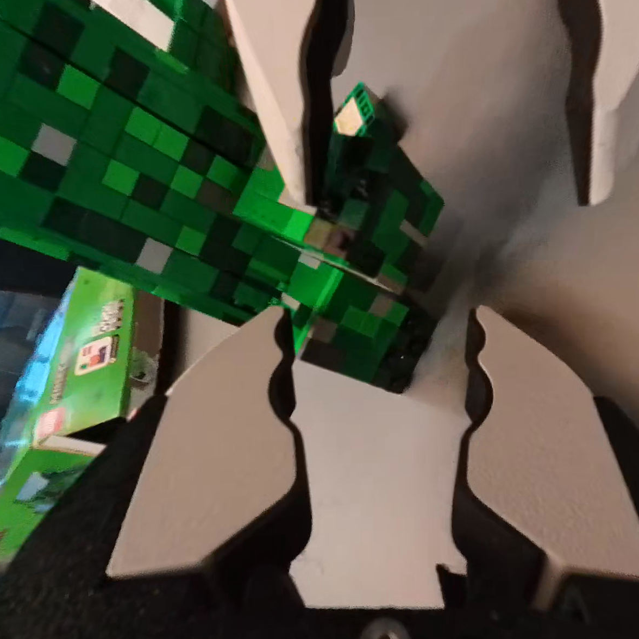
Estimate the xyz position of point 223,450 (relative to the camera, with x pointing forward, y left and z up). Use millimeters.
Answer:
(81, 16, -24)

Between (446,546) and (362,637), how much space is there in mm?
97

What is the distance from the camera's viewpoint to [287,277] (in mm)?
168

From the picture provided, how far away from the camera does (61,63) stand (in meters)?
0.13

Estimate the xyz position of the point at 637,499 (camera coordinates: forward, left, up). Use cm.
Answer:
(6.3, -5.1, -2.9)

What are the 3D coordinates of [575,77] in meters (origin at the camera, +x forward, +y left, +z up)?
(0.086, -0.053, 0.050)

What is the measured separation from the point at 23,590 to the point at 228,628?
0.101 feet

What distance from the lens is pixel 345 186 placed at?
0.414ft

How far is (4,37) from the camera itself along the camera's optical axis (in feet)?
0.39

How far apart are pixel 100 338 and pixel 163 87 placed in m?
0.30

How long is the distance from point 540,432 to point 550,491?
0.01m

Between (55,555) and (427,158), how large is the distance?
200mm

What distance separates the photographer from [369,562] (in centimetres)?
15.4

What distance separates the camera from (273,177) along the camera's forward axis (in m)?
0.14

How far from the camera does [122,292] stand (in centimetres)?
41.3

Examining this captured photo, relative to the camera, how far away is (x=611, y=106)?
7.8cm

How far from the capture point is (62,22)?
123 millimetres

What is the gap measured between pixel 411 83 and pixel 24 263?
52.69 inches
